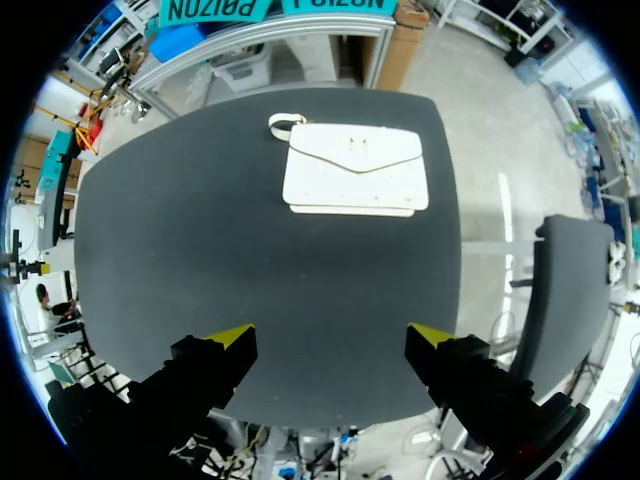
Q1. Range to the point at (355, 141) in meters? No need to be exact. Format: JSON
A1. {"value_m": 0.27}

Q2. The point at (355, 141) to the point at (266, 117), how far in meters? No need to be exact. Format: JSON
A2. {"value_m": 0.19}

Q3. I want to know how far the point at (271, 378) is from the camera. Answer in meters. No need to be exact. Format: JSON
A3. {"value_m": 0.33}

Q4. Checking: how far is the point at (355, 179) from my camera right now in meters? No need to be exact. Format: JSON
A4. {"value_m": 0.27}

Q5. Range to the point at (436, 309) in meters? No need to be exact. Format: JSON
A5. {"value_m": 0.33}

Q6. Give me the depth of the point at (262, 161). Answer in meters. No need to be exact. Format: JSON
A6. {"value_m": 0.33}

